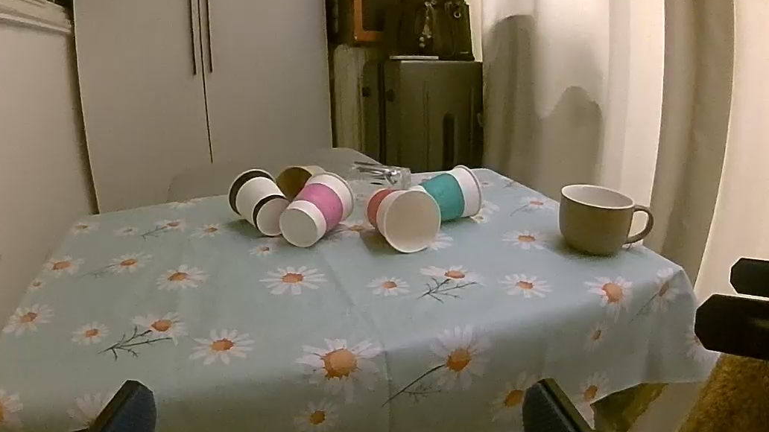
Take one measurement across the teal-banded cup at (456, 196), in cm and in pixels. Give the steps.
Real span: about 6.5 cm
Edge pixels: (445, 172), (466, 216)
Span in the image = sqrt((466 - 445)^2 + (216 - 172)^2) = 49 px
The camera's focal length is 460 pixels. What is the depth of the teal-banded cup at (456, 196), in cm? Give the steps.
Distance from the camera = focal length * real span / span in the image = 460 * 6.5 / 49 = 61.0 cm
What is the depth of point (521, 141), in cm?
127.8
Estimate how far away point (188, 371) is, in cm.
34.9
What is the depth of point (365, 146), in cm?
165.8
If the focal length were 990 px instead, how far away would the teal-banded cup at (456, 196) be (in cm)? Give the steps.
Distance from the camera = focal length * real span / span in the image = 990 * 6.5 / 49 = 131.3 cm
